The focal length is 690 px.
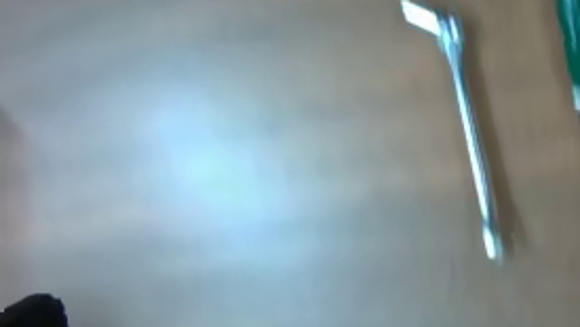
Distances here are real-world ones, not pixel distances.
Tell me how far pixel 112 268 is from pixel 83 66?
14.2cm

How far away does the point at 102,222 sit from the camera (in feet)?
1.591

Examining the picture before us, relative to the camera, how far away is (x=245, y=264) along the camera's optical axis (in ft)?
1.394

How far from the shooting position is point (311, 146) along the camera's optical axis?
0.407 metres

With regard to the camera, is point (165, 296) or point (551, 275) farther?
point (165, 296)

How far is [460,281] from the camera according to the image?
14.02 inches

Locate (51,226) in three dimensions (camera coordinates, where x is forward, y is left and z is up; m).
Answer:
(0.508, 0.159, -0.041)

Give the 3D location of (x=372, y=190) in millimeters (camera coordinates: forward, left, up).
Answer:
(385, -47, -15)

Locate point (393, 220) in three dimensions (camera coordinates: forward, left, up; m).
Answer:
(0.377, -0.058, -0.031)

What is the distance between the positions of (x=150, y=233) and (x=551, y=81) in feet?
0.880

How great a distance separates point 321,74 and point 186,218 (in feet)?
0.412

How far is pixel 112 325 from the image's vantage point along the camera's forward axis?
474mm

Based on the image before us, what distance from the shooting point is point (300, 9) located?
1.367 ft

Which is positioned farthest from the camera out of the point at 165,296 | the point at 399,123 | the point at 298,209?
the point at 165,296

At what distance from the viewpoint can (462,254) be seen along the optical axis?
35.6 cm

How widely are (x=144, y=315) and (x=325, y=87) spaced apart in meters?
0.185

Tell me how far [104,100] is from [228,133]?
10.8cm

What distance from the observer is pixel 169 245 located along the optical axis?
0.454 metres

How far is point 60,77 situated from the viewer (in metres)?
0.516

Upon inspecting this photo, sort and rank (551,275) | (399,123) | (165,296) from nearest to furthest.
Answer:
(551,275) < (399,123) < (165,296)

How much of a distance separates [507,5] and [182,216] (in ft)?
0.781

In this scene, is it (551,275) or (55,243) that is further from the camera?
(55,243)

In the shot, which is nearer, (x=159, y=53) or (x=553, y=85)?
(x=553, y=85)
